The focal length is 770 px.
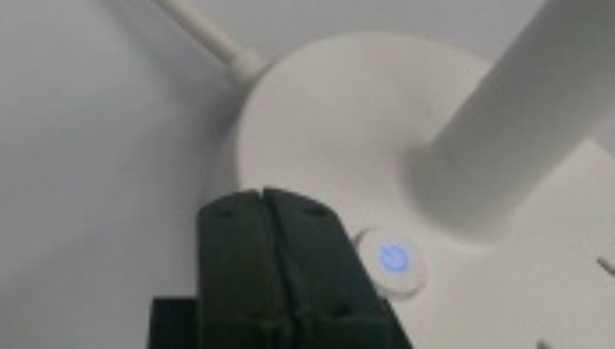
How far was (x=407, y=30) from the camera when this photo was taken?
260 millimetres

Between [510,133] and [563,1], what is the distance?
2.6 centimetres

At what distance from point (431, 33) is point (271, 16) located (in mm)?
56

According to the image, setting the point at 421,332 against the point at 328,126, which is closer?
the point at 421,332

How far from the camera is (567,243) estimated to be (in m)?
0.183

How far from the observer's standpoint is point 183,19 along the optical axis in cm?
20.5

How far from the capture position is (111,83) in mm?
201

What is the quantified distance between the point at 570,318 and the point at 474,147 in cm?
4.3

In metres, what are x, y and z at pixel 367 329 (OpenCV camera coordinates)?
(0.006, 0.016, 0.079)

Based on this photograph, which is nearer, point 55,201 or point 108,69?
point 55,201

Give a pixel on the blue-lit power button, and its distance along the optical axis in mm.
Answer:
(392, 258), 160 mm

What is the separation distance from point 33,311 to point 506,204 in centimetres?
10.1

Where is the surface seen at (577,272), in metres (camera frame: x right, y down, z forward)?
(0.058, 0.022, 0.179)

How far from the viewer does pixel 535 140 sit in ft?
0.496

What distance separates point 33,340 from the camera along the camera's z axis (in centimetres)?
15.4

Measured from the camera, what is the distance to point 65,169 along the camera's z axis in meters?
0.181

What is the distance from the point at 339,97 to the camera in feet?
0.603

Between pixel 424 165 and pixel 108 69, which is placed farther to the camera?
pixel 108 69
